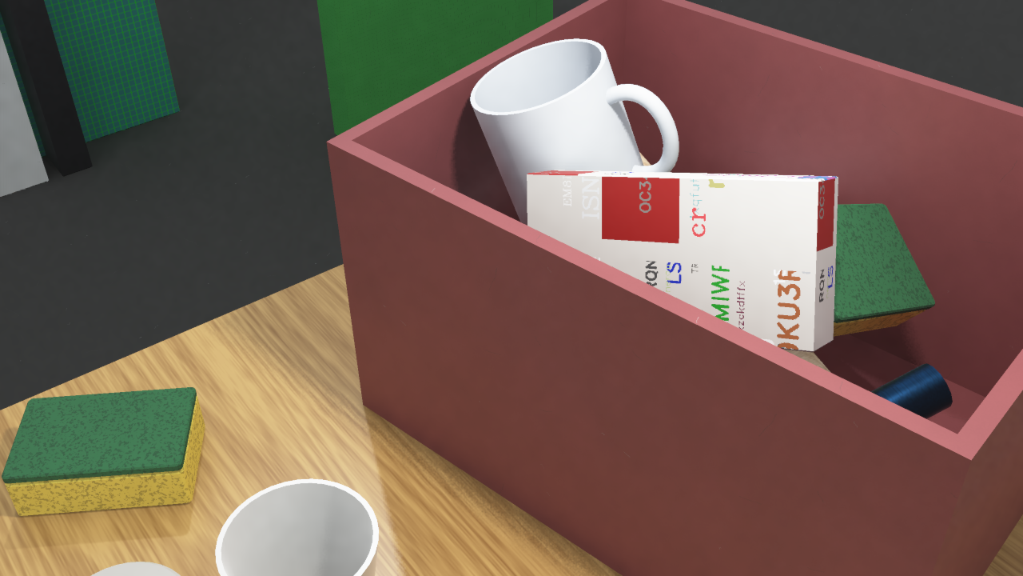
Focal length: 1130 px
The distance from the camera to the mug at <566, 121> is 68.2 centimetres.
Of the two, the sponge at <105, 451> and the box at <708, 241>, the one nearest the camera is the box.
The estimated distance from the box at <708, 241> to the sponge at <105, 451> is 40.9 centimetres.
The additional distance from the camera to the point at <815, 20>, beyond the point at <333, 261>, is 82.7 centimetres.
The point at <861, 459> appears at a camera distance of 51.0 centimetres.
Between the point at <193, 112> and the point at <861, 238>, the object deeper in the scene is the point at <193, 112>.
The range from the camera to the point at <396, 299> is 71.2 centimetres.
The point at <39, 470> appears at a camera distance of 71.8 centimetres.
